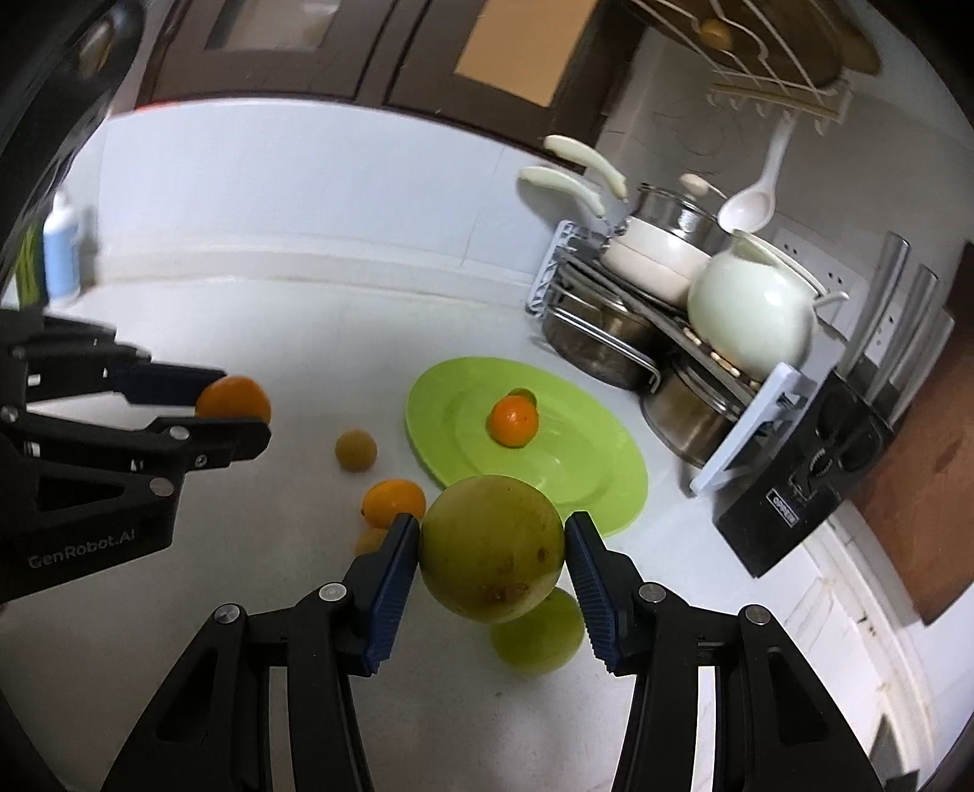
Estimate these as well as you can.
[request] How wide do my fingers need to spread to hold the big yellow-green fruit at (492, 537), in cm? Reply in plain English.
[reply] It's about 4.4cm across.
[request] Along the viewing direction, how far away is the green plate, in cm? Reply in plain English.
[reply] Estimated at 33.3cm.
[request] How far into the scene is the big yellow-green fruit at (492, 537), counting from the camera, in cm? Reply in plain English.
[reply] Depth: 10.1cm.
